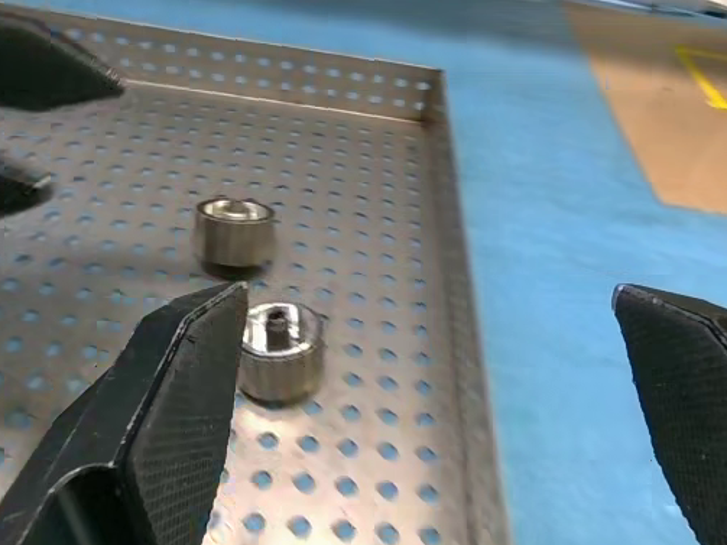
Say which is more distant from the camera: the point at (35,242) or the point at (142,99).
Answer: point at (142,99)
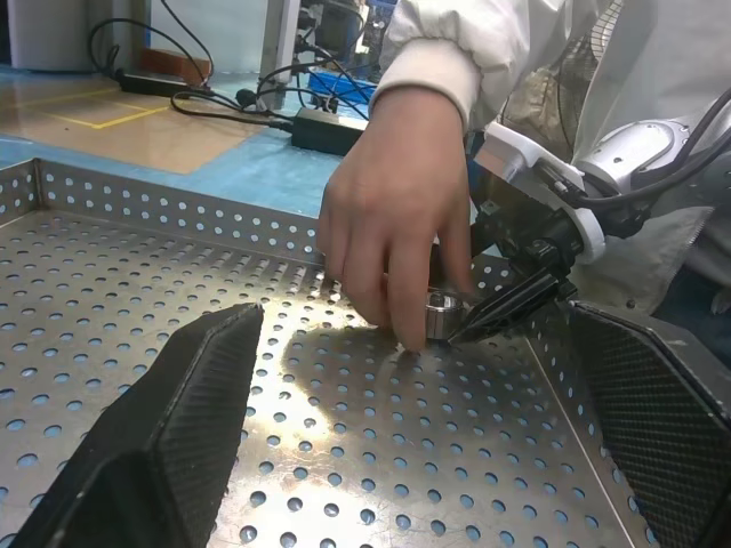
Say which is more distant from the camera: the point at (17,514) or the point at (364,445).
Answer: point at (364,445)
